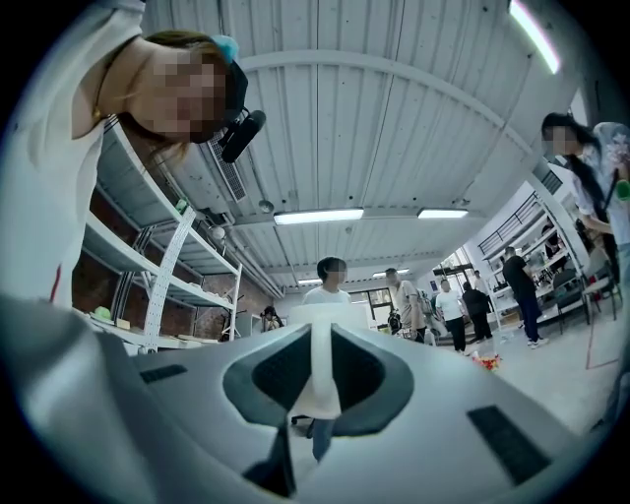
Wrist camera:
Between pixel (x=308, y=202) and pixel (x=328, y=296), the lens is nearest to pixel (x=328, y=296).
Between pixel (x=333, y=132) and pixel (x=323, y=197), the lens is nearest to pixel (x=333, y=132).
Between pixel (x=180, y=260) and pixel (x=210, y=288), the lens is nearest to pixel (x=180, y=260).
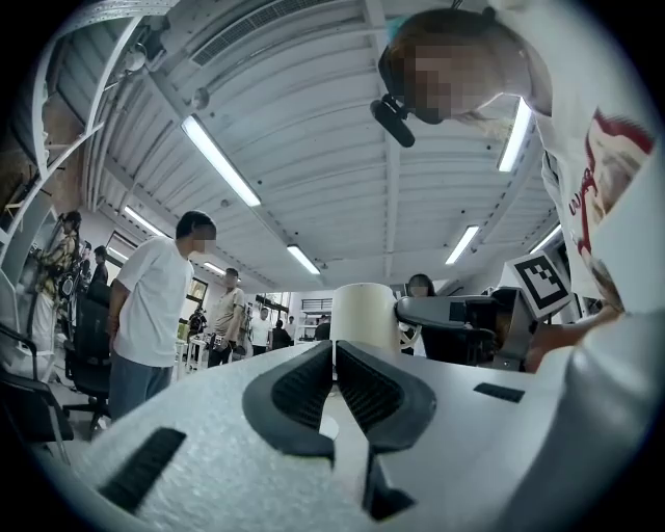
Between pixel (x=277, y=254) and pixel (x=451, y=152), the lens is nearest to pixel (x=451, y=152).
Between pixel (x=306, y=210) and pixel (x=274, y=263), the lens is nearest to pixel (x=306, y=210).
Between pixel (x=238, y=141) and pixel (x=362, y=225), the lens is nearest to pixel (x=238, y=141).
